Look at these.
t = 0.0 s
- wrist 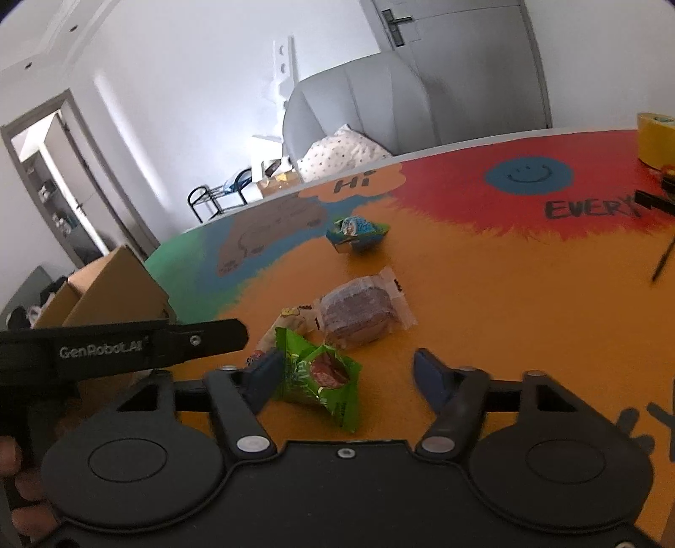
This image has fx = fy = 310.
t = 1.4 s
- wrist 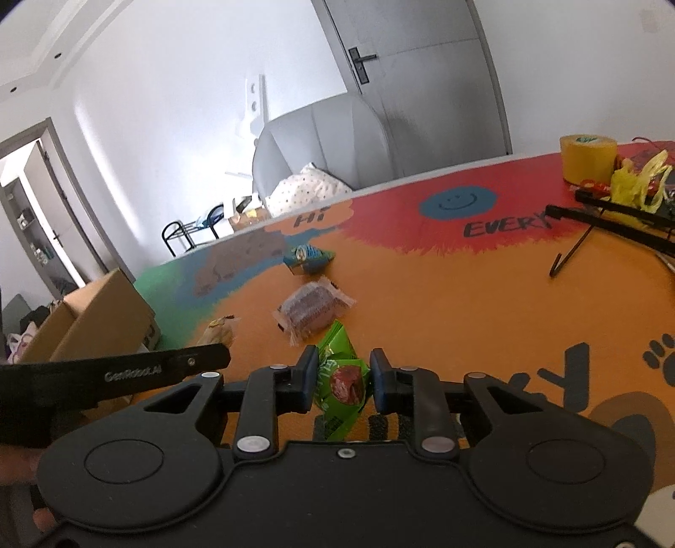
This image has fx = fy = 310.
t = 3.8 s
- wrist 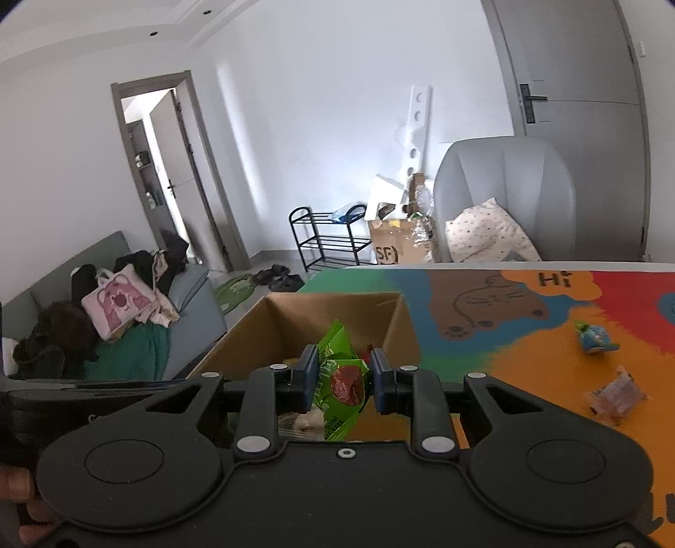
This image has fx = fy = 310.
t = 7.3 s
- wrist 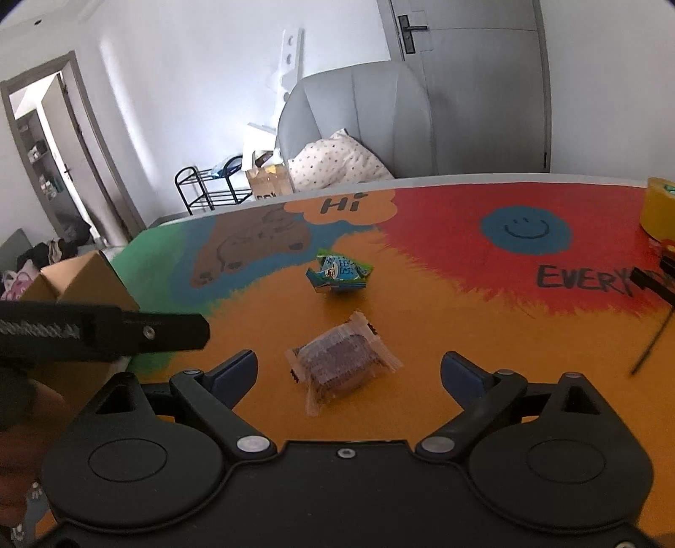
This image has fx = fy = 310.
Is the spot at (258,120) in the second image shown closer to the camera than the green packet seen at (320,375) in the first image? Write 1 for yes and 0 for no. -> 0
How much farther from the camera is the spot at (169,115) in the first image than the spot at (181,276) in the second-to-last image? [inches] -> 11.7
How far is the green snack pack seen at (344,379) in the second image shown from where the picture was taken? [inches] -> 4.7
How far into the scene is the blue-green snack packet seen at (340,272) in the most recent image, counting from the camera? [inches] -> 9.4
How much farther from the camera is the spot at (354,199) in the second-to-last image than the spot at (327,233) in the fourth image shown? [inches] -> 74.4
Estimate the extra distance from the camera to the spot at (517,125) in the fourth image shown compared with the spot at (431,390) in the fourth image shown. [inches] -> 49.7
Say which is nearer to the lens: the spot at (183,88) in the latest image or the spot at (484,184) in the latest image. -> spot at (484,184) in the latest image
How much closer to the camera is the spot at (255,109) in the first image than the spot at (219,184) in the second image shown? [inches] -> 11.2
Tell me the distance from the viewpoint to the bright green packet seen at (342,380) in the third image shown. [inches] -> 4.8
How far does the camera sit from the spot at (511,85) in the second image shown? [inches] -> 48.4
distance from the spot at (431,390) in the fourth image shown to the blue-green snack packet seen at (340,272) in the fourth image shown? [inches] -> 4.4
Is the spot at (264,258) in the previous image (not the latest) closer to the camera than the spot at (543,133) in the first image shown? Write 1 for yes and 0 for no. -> 0
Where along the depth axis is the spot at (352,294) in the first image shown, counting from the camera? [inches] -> 7.5
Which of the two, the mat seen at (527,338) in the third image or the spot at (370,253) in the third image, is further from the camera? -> spot at (370,253) in the third image
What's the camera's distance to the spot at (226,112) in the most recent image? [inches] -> 70.2
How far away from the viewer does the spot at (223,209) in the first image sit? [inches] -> 93.9
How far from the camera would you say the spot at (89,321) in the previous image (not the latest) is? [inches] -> 48.6
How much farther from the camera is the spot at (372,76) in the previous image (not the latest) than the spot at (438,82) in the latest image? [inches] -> 11.1
